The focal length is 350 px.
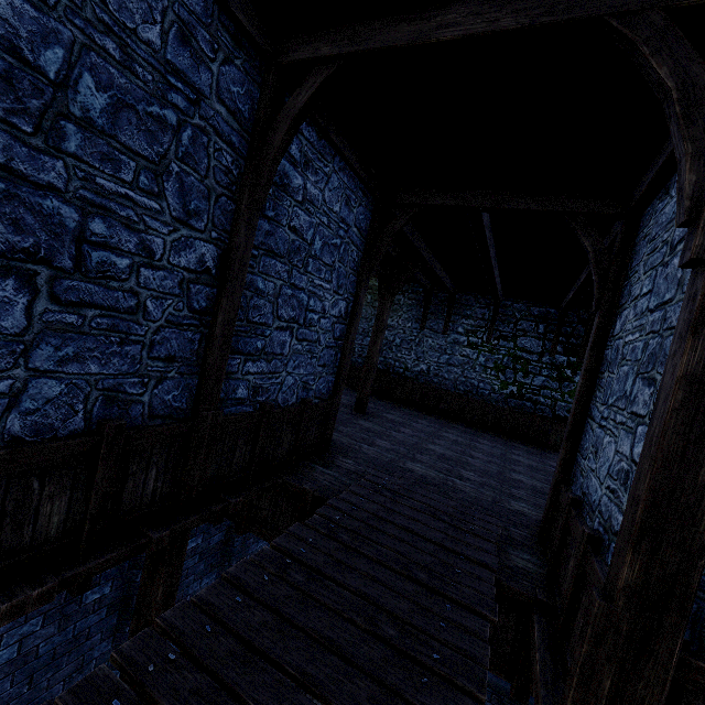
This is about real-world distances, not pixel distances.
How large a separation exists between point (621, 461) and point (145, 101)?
4.93 metres

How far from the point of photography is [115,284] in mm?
2785

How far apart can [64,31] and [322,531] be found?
4.44 meters

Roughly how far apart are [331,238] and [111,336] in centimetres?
340

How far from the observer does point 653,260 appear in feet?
12.2

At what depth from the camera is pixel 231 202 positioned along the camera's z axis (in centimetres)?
360

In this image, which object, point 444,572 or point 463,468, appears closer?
point 444,572

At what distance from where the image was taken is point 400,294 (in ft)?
50.3

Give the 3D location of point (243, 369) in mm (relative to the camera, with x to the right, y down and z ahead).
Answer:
(-1332, 210, 4328)

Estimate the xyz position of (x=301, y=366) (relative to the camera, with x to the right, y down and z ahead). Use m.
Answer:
(-0.79, 0.21, 5.46)

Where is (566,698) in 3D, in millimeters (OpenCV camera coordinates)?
(1356, 2192, 2230)

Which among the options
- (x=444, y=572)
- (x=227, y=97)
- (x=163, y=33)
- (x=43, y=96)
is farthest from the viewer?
(x=444, y=572)

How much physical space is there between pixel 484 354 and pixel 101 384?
42.8 ft

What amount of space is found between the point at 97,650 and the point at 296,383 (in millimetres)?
4382

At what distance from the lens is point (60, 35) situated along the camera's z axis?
2172 mm

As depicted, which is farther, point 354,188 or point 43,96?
point 354,188

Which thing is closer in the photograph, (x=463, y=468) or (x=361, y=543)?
(x=361, y=543)

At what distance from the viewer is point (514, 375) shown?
1328 centimetres

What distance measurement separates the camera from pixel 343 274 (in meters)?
5.96

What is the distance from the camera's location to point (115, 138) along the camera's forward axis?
2.56 meters

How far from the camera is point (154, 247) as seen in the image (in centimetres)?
300

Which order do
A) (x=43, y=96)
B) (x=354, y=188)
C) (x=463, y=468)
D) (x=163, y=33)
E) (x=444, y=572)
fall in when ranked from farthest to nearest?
(x=463, y=468), (x=354, y=188), (x=444, y=572), (x=163, y=33), (x=43, y=96)

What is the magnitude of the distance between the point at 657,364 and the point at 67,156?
15.3ft
